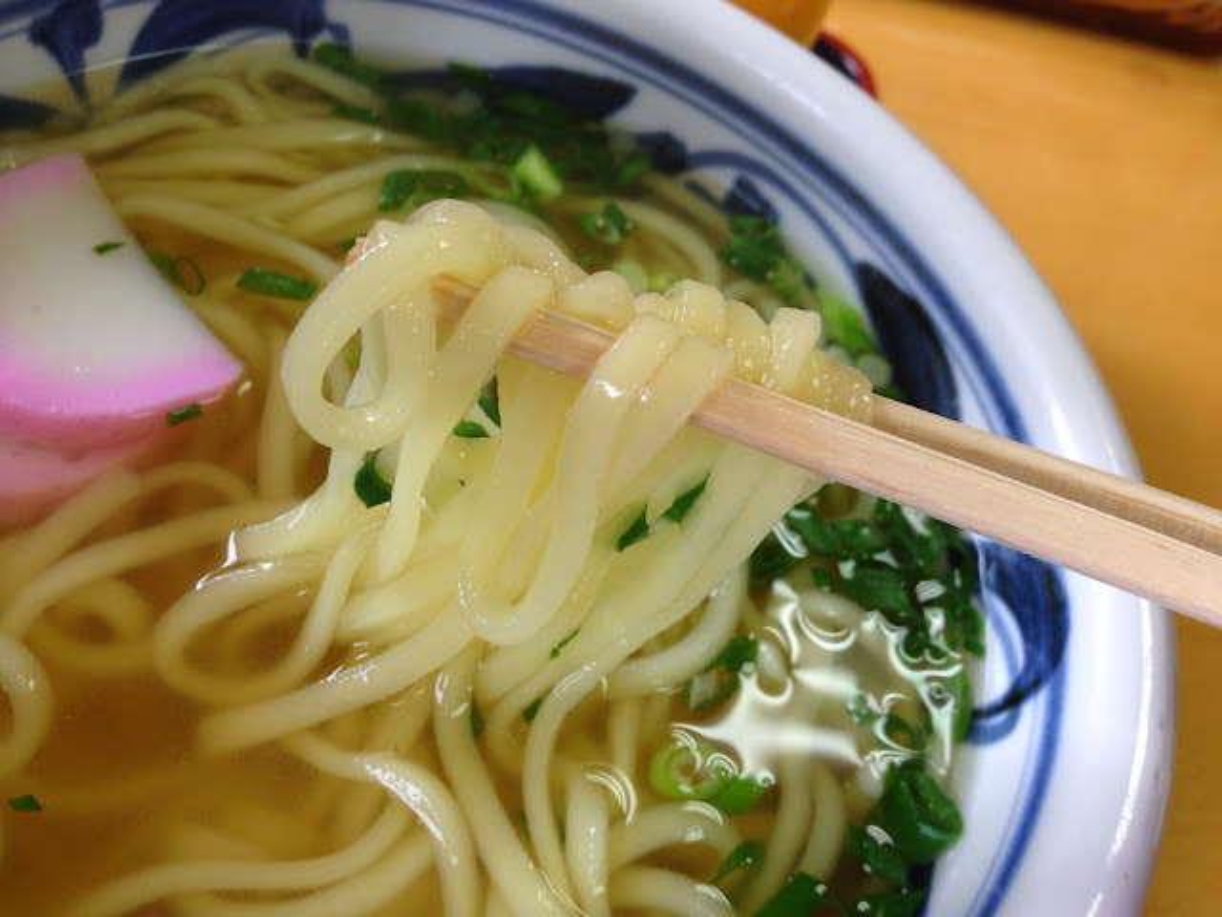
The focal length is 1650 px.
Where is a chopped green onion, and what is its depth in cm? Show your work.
Pixel: (917, 814)
Endpoints: (894, 768), (938, 854)
Apparent size = sqrt((938 - 894)**2 + (854 - 768)**2) = 97 px
Physical size ~ 1.5 cm
Depth = focal length * physical size / apparent size = 1650 * 1.5 / 97 = 25.5 cm
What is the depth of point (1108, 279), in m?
0.352
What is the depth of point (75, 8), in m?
0.295
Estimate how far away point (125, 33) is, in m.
0.306
